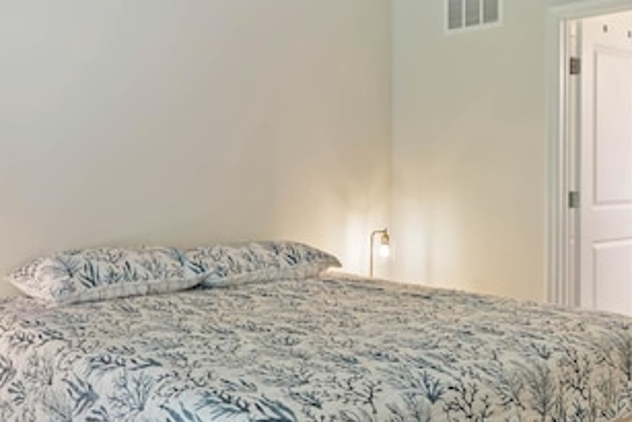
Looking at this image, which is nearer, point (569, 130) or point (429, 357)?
point (429, 357)

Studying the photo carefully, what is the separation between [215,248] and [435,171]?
65.9 inches

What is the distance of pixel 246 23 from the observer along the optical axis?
3.94 m

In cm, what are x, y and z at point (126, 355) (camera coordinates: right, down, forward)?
(-53, 41, 213)

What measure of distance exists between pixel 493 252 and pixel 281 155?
129cm

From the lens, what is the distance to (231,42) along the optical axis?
12.7 ft

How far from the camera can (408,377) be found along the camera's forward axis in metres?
1.97

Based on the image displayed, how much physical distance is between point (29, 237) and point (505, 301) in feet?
6.32

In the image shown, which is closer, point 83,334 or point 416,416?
point 416,416

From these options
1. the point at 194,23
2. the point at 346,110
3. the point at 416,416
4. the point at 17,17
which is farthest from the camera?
the point at 346,110

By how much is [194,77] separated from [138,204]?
701 millimetres

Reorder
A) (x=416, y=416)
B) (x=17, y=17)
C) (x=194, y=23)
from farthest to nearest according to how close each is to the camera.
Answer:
(x=194, y=23) > (x=17, y=17) > (x=416, y=416)

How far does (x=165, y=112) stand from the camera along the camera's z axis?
3.60 m

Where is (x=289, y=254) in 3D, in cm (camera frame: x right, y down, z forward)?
(-13, 20, 366)

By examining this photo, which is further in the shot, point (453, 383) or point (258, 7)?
point (258, 7)

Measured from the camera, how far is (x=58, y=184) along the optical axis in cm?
321

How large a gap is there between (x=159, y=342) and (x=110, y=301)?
0.72m

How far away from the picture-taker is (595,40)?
4272 millimetres

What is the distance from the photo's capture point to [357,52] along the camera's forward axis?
454 centimetres

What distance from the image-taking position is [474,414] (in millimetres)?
2002

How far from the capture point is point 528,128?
420 cm

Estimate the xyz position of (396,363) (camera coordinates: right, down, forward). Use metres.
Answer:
(0.21, 0.40, 2.09)

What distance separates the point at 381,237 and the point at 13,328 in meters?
2.57
